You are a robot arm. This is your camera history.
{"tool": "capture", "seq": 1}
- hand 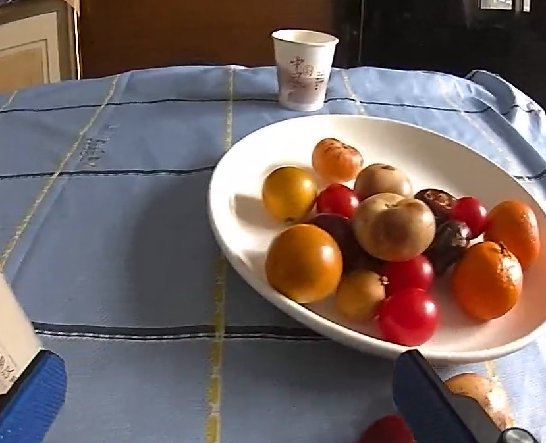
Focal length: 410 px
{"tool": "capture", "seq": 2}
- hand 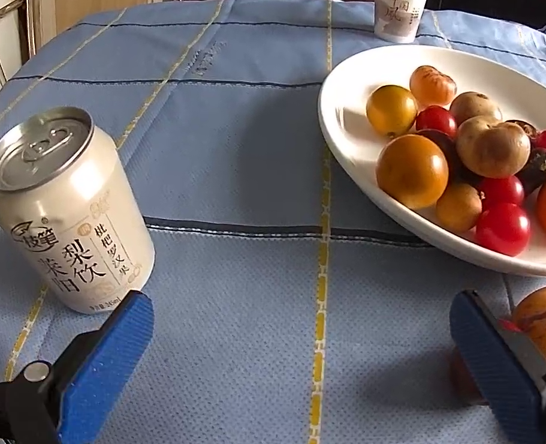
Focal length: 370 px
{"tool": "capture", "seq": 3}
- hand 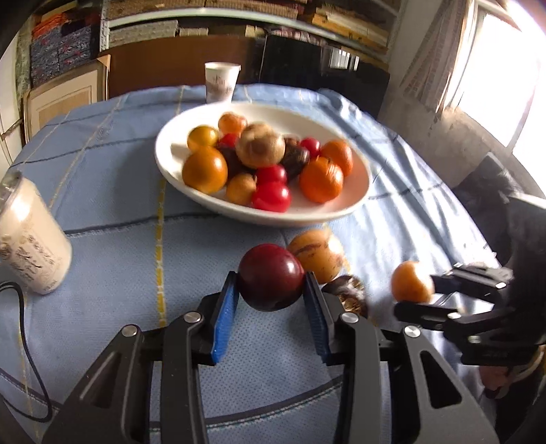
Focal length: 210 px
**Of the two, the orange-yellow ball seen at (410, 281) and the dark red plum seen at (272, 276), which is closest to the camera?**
Between the orange-yellow ball seen at (410, 281) and the dark red plum seen at (272, 276), the one that comes first in depth is the dark red plum.

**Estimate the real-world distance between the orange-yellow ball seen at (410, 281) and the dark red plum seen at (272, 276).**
The 3D distance between the orange-yellow ball seen at (410, 281) and the dark red plum seen at (272, 276) comes to 11 cm.

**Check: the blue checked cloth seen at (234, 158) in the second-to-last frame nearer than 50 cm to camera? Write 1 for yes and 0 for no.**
1

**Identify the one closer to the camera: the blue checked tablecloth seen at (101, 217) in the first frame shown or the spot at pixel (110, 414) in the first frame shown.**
Of the blue checked tablecloth seen at (101, 217) in the first frame shown and the spot at pixel (110, 414) in the first frame shown, the lower depth value goes to the spot at pixel (110, 414) in the first frame shown.

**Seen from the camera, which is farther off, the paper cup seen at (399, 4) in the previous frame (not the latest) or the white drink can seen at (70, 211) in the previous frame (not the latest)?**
Between the white drink can seen at (70, 211) in the previous frame (not the latest) and the paper cup seen at (399, 4) in the previous frame (not the latest), the one that lies farther from the camera is the paper cup.

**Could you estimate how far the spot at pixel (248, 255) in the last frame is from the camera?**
The spot at pixel (248, 255) in the last frame lies at roughly 12 cm from the camera.

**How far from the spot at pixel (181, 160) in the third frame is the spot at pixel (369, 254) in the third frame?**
Taking depth into account, the spot at pixel (369, 254) in the third frame and the spot at pixel (181, 160) in the third frame are 22 cm apart.

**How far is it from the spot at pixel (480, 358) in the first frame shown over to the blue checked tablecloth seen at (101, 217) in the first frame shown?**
Measured point to point, the spot at pixel (480, 358) in the first frame shown and the blue checked tablecloth seen at (101, 217) in the first frame shown are 26 cm apart.

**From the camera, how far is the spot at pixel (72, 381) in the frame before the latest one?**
The spot at pixel (72, 381) in the frame before the latest one has a depth from the camera of 7 cm.

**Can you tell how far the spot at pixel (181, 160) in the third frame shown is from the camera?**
The picture puts the spot at pixel (181, 160) in the third frame shown at a depth of 21 cm.

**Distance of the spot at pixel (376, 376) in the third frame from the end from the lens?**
Looking through the camera, the spot at pixel (376, 376) in the third frame from the end is about 20 cm away.

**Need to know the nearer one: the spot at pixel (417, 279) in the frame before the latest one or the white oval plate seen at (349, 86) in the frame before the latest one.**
Of the spot at pixel (417, 279) in the frame before the latest one and the white oval plate seen at (349, 86) in the frame before the latest one, the one in front from the camera's view is the spot at pixel (417, 279) in the frame before the latest one.

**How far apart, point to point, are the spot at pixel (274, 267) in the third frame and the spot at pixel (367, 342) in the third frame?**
The distance separating the spot at pixel (274, 267) in the third frame and the spot at pixel (367, 342) in the third frame is roughly 6 cm.

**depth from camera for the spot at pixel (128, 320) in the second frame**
The spot at pixel (128, 320) in the second frame is at a depth of 10 cm.

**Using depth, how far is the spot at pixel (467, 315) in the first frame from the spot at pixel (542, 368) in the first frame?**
A string stretched from the spot at pixel (467, 315) in the first frame to the spot at pixel (542, 368) in the first frame would measure 7 cm.

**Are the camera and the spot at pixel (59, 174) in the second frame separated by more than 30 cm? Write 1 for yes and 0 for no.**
0

